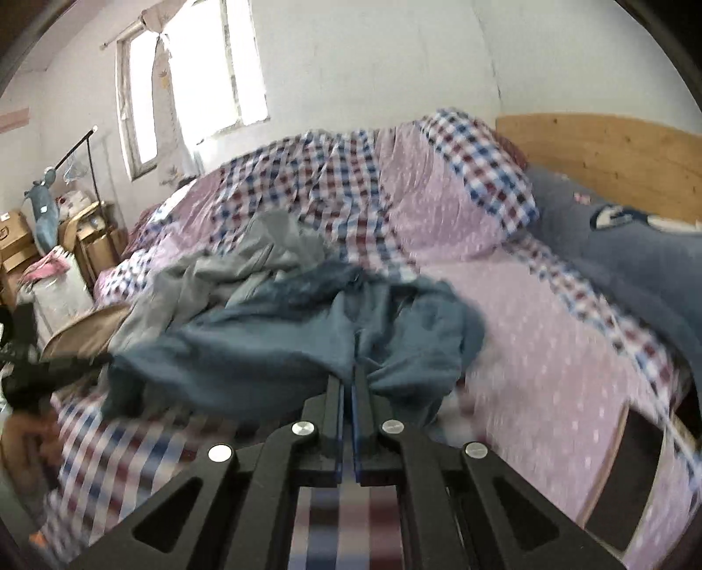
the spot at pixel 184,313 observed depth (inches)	19.2
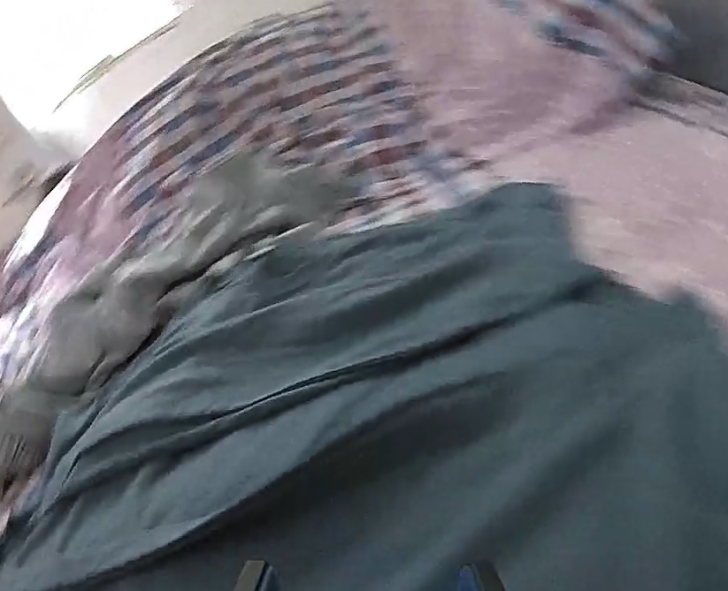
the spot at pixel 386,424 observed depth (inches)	10.5
